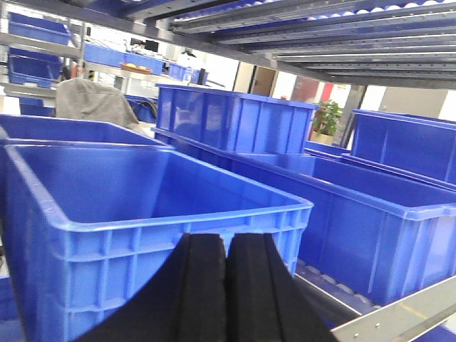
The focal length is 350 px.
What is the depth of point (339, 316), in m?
0.532
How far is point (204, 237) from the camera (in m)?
0.110
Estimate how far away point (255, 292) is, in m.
0.086
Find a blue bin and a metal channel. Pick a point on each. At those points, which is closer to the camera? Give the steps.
Blue bin: pixel (226, 120), depth: about 92.2 cm
Metal channel: pixel (404, 320), depth: about 59.2 cm
Compare the depths: 59.2 < 92.2
Closer: metal channel
